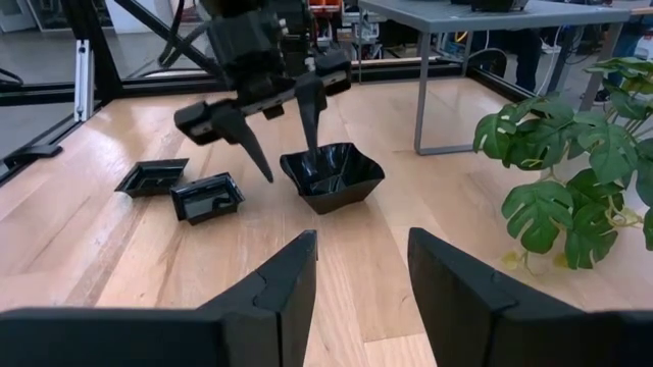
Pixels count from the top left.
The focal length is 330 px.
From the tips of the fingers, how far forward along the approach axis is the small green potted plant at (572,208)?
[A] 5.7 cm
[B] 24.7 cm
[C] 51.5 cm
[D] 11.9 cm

D

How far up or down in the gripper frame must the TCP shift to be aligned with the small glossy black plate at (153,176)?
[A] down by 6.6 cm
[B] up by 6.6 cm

A

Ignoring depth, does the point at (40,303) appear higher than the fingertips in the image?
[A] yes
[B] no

B

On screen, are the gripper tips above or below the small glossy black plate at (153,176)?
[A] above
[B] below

B

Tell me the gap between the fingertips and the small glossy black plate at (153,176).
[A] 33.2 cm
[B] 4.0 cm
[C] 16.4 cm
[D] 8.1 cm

A

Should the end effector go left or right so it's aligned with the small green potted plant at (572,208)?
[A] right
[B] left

A

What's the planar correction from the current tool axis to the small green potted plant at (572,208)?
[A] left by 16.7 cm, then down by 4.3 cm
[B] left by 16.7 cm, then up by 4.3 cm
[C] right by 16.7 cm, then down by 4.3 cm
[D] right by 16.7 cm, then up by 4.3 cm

C

